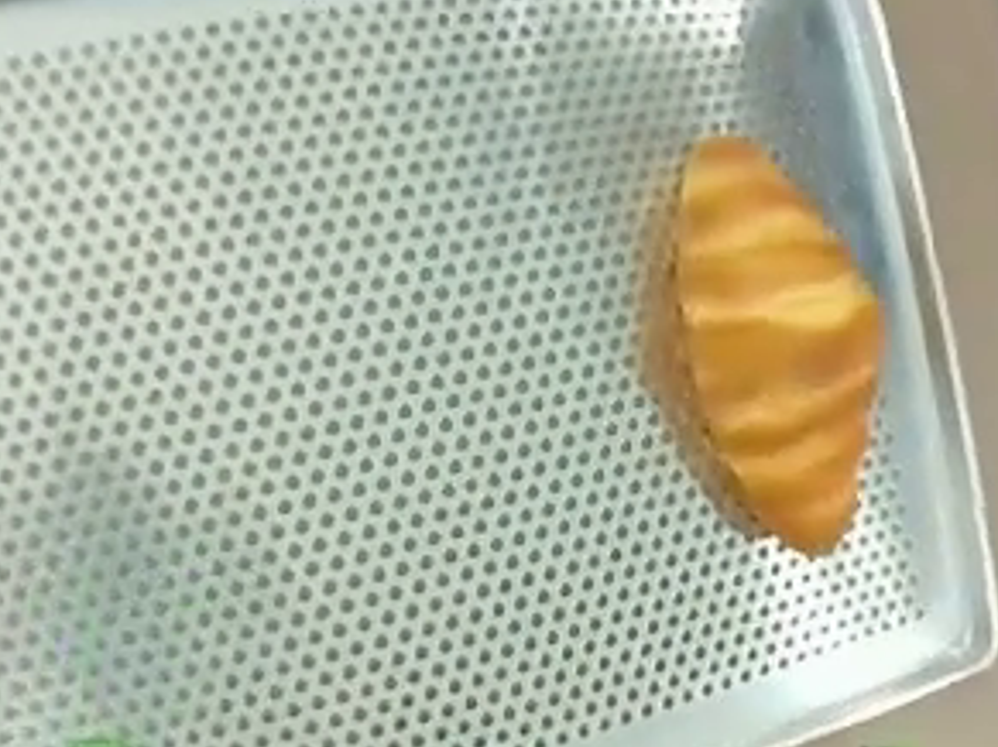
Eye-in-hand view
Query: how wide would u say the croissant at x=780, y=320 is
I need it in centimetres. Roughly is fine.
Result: 7 centimetres
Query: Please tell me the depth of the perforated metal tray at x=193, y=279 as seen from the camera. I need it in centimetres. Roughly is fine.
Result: 37 centimetres
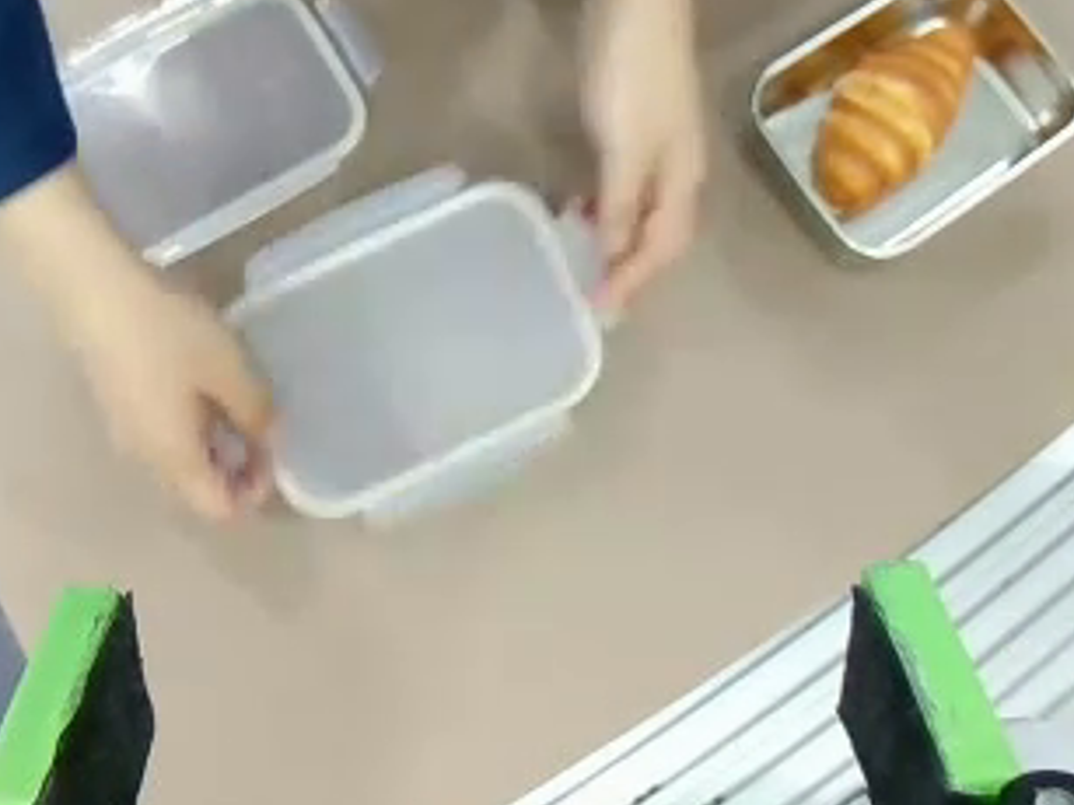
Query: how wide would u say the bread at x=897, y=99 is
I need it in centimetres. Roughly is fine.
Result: 7 centimetres
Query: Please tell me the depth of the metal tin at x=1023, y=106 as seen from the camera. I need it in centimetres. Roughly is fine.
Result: 74 centimetres
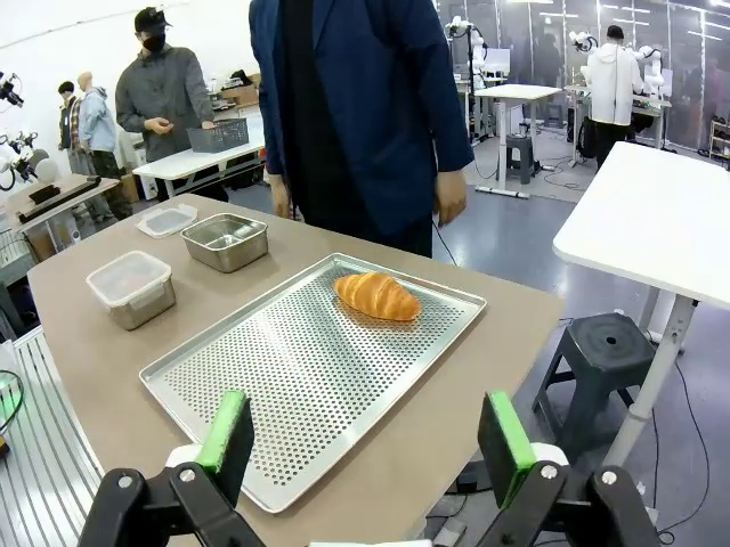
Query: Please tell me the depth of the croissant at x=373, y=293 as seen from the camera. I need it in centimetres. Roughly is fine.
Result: 57 centimetres
